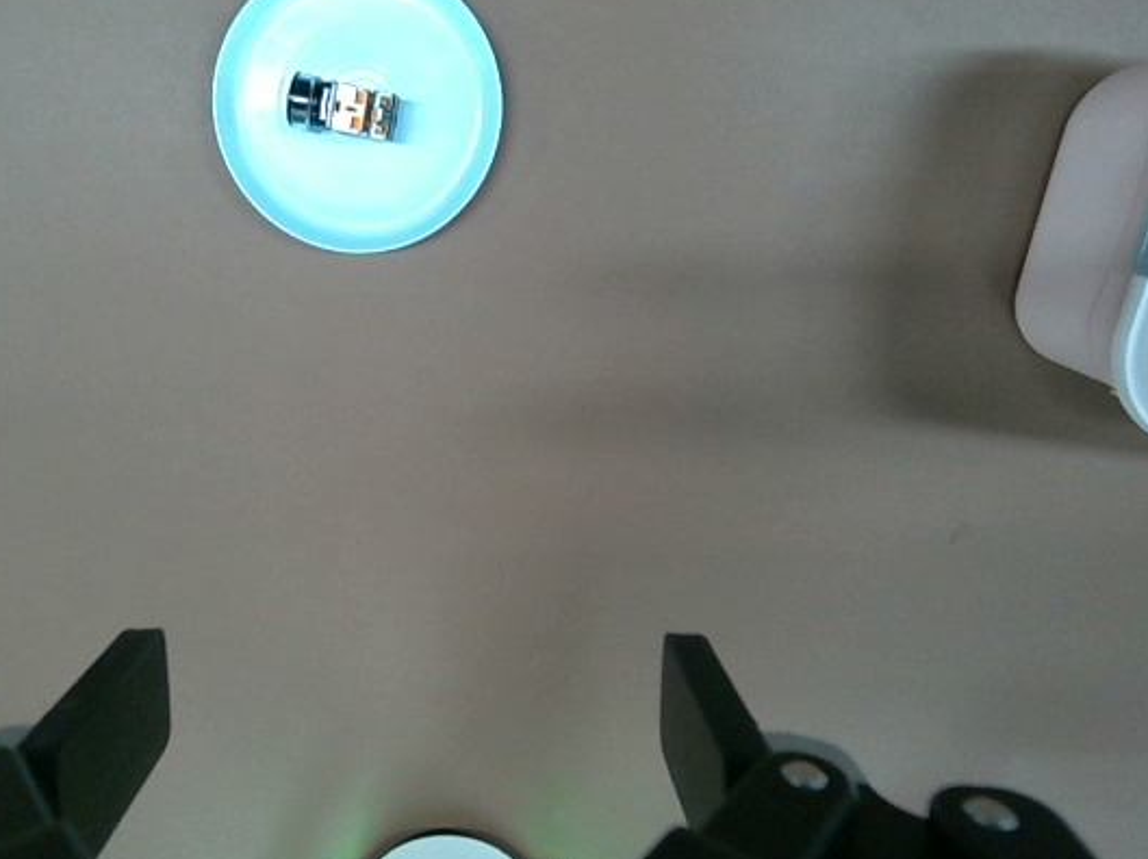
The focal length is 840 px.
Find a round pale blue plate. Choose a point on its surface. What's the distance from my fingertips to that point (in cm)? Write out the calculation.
Where the fingertips would meet: pixel (414, 680), depth ≈ 16.4 cm
Round pale blue plate: pixel (365, 18), depth ≈ 53.3 cm
Ahead = object depth − fingertip depth = 53.3 − 16.4 = 36.9 cm
Right of the fingertips ≈ -5.4 cm
Down from the fingertips ≈ -28.1 cm
Distance = √(ahead² + right² + down²) = √(36.9² + (-5.4)² + (-28.1)²) = 46.7 cm
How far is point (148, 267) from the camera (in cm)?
57.8
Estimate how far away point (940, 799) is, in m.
0.101
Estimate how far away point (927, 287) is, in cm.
57.7
